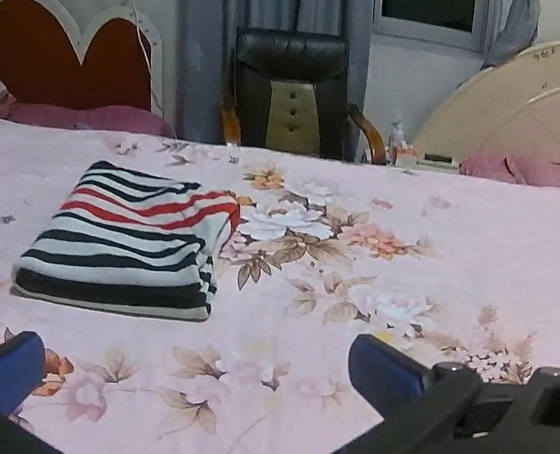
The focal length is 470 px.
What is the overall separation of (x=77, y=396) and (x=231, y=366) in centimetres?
14.6

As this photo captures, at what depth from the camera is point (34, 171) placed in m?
0.684

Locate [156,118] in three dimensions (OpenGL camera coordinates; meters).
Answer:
(-0.524, 0.469, -1.928)

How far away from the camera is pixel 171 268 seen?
1.627ft

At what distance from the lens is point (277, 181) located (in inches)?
29.82

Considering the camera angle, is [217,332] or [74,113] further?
[74,113]

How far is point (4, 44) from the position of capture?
1.796 m

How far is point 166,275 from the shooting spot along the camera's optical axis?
0.485 m

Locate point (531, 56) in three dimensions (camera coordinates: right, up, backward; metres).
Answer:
(1.113, 0.716, -1.719)

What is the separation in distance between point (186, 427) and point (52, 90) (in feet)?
6.469

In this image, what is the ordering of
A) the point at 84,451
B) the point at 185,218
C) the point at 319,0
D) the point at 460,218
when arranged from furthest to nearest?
the point at 319,0, the point at 460,218, the point at 185,218, the point at 84,451

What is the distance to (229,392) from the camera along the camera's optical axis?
40.0 cm

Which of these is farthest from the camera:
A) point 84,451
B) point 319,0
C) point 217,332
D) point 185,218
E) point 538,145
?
point 538,145

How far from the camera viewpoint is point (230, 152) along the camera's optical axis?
835mm

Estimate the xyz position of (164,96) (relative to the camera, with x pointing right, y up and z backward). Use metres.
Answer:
(-0.489, 0.573, -1.940)

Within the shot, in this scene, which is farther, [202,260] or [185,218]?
[185,218]

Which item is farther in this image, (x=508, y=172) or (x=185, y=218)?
(x=508, y=172)

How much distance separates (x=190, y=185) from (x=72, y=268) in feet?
0.825

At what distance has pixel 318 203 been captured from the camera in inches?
27.92

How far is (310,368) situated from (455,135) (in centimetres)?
175.6

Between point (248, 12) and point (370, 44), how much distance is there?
1.761ft

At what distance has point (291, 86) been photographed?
66.25 inches

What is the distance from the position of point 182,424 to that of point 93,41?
189.3 centimetres
